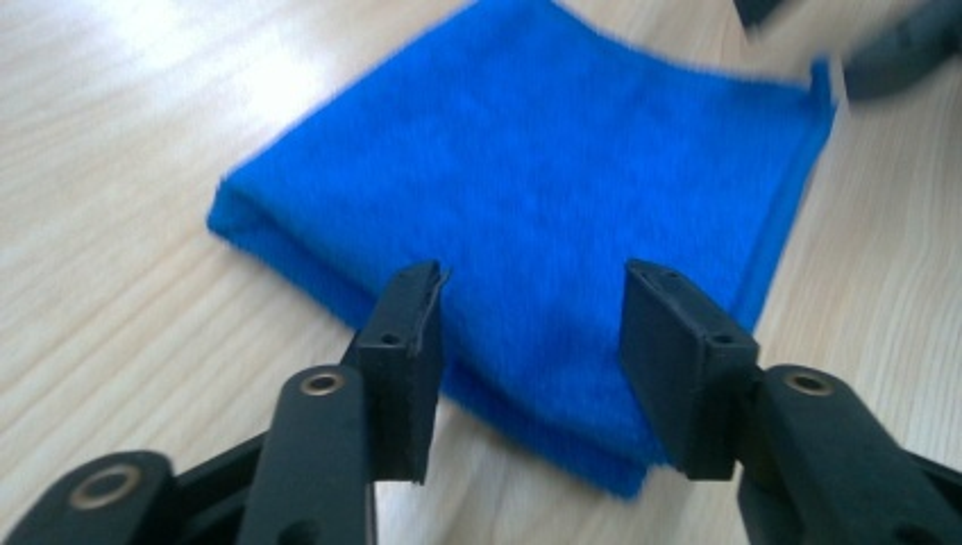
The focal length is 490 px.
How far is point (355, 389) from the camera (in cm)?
6.7
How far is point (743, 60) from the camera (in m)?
0.217
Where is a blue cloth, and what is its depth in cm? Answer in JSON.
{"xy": [532, 155], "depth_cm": 16.4}
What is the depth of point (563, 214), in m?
0.153
